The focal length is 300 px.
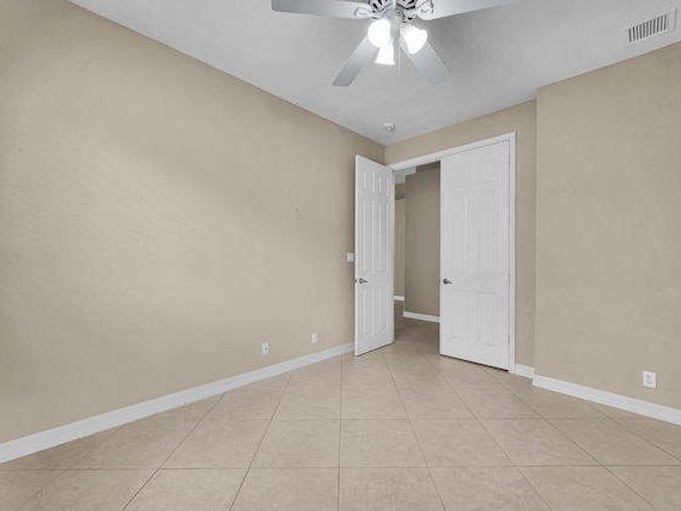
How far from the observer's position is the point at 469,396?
105 inches

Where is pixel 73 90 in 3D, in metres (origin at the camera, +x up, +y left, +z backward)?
(1.10, 1.78, -2.06)

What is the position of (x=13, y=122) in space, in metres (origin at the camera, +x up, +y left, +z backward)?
(0.81, 1.98, -1.88)

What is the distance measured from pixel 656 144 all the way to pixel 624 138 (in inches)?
8.3

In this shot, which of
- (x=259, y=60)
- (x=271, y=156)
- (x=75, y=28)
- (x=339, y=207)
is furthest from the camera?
(x=339, y=207)

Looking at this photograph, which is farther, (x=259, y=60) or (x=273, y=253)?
(x=273, y=253)

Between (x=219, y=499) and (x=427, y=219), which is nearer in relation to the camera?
(x=219, y=499)

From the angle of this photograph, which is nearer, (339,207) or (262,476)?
(262,476)

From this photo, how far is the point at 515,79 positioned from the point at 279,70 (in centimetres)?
216

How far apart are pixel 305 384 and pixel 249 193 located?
194 cm

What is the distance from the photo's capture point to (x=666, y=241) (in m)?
2.25

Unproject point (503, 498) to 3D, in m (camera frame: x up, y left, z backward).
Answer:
(-1.24, -0.83, -1.51)

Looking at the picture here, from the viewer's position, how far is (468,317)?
3557mm

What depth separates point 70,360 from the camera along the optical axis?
2.04m

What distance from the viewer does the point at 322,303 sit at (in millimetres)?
3612

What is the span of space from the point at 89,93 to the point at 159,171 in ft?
2.03

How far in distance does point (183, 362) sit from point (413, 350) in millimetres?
2748

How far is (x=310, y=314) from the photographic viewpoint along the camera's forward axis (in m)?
3.48

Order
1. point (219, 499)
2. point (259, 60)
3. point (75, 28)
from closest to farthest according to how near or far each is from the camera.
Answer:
point (219, 499), point (75, 28), point (259, 60)

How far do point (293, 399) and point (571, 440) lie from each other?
2072 millimetres

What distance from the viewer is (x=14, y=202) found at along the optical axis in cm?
188

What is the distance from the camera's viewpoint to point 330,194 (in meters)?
3.70

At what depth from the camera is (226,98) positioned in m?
2.79
